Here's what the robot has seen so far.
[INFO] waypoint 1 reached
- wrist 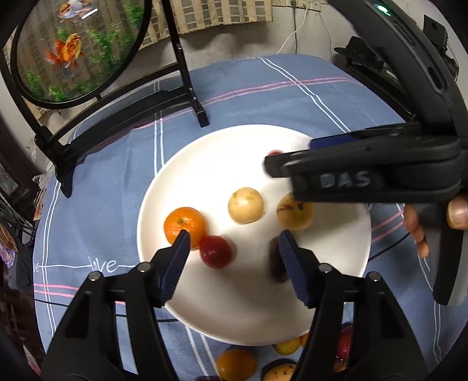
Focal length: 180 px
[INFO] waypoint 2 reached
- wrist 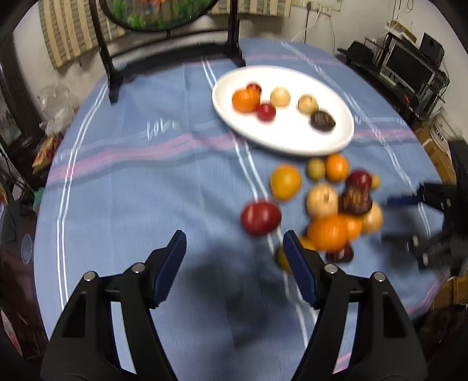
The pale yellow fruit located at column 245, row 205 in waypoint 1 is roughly 38 millimeters across.
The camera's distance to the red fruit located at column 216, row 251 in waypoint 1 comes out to 156 millimeters.
